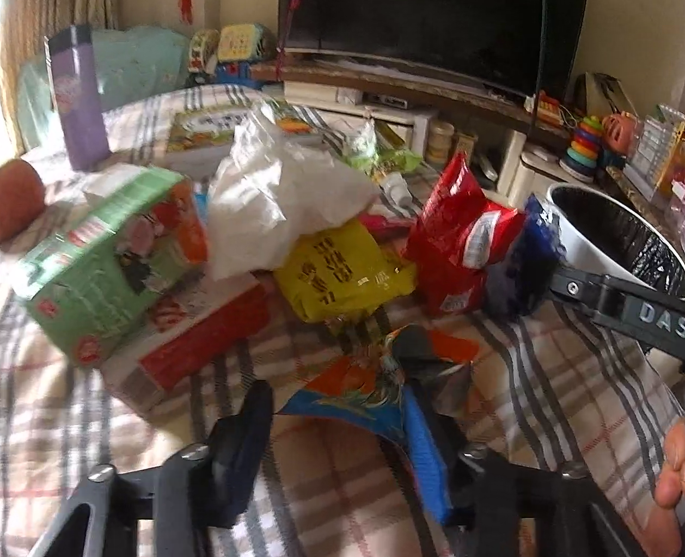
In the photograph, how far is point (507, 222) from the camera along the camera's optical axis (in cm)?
14.4

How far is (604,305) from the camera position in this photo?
0.099 metres

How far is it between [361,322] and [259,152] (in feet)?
0.332

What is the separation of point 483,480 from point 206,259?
145 mm

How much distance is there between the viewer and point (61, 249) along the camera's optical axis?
0.094m

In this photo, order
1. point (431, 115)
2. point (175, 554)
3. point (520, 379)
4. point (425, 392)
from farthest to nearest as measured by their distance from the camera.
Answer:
point (431, 115)
point (520, 379)
point (425, 392)
point (175, 554)

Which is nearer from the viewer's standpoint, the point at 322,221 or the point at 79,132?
the point at 322,221

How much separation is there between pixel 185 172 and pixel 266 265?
0.218 metres

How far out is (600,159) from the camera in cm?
86.8

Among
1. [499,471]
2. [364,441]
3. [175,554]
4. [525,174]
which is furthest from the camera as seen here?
[525,174]

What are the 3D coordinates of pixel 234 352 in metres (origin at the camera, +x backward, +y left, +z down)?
(-0.152, 0.052, 0.035)

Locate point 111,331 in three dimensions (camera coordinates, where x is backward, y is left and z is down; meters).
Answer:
(-0.114, 0.096, 0.020)

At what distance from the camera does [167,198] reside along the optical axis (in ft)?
0.391

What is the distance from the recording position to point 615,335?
178mm

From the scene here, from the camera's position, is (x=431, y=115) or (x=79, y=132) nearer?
(x=79, y=132)

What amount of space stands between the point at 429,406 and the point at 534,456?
0.290ft

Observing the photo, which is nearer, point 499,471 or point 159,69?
point 499,471

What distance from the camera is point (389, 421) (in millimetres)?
117

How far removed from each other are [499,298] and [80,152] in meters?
0.469

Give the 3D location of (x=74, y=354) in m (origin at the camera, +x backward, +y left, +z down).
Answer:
(-0.099, 0.106, 0.028)

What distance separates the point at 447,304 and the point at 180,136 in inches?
12.17

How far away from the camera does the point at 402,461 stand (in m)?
0.124

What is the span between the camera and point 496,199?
1140mm
